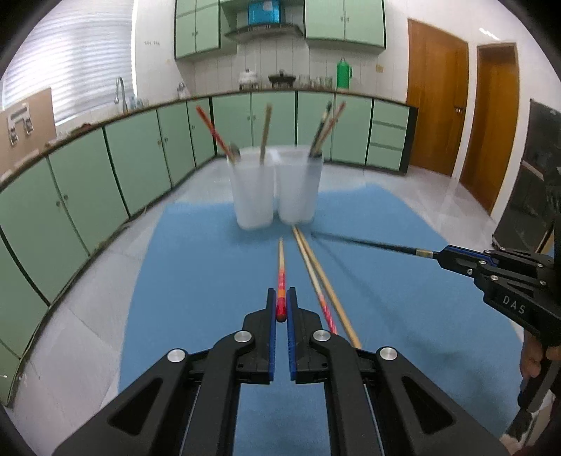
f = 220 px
Please report the distance between the lens and the spot at (394, 186). (in inches) Reply in plain English.
Estimated at 68.5 inches.
What distance is there between the spot at (365, 147) and the spot at (219, 81), in inches? Reply in plain English.
~79.1 inches
Work out how far the spot at (219, 81) is from the camera's viewpoint. (in inches) Reply in plain English.
I'd say 85.0 inches.
